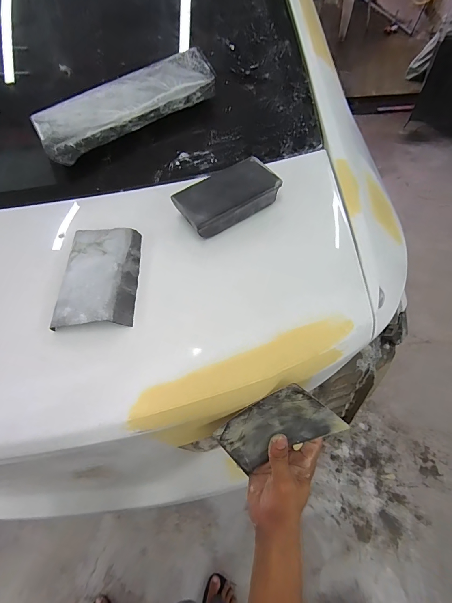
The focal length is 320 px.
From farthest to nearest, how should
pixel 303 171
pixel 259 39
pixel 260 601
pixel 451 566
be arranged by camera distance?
pixel 451 566, pixel 259 39, pixel 303 171, pixel 260 601

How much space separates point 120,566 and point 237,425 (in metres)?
1.209

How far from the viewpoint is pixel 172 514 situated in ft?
4.089

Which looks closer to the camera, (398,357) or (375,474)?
(375,474)

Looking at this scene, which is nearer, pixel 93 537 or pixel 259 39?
pixel 259 39

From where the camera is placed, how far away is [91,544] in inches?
47.62

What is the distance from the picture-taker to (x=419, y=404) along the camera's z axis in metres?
1.446

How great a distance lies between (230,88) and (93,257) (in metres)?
0.383

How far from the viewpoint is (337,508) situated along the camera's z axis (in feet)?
3.941

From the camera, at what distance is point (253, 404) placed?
0.351 metres

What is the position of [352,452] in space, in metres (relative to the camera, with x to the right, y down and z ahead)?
(0.520, 0.618, 1.318)

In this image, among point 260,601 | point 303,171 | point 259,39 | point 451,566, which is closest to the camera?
point 260,601

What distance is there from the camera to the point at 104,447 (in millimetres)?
548

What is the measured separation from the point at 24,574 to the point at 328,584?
1.068 metres

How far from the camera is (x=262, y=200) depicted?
444mm

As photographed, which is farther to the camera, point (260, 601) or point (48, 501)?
point (48, 501)

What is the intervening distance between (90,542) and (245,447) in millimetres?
1223

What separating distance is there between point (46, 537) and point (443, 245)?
7.809ft

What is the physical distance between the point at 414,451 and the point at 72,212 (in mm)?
1484

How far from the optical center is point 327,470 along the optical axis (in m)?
1.292

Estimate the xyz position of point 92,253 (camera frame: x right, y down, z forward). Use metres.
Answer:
(-0.169, -0.060, 0.406)

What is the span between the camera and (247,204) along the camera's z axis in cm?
43.0

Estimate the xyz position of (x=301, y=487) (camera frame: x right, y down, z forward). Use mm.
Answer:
(88, 217, 374)
